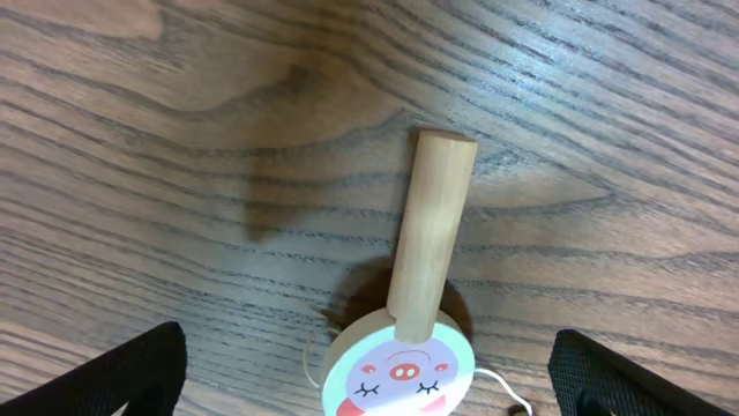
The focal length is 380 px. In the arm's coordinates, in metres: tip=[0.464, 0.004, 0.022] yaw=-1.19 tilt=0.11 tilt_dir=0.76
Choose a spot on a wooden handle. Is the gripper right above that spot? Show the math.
Wooden handle: at (445, 154)
Spot straight below the gripper: (373, 276)
Gap right in the image ≈ 0.019 m
Gap up in the image ≈ 0.044 m
Image right, in the arm's axes = (cos(yaw), sin(yaw)) = (cos(-1.19), sin(-1.19)) = (0.372, -0.928)
Image up, in the arm's axes = (-sin(yaw), cos(yaw)) = (0.928, 0.372)
Move = gap right × image right + gap up × image up = 0.019 × (0.372, -0.928) + 0.044 × (0.928, 0.372) = (0.048, -0.001) m
Target = tip + move = (0.464, 0.004) + (0.048, -0.001) = (0.512, 0.003) m
Length of the move = √(0.048² + (-0.001)²) = 0.048 m
Lined up (within 0.02 m)? 0.048 ≥ 0.02, so no
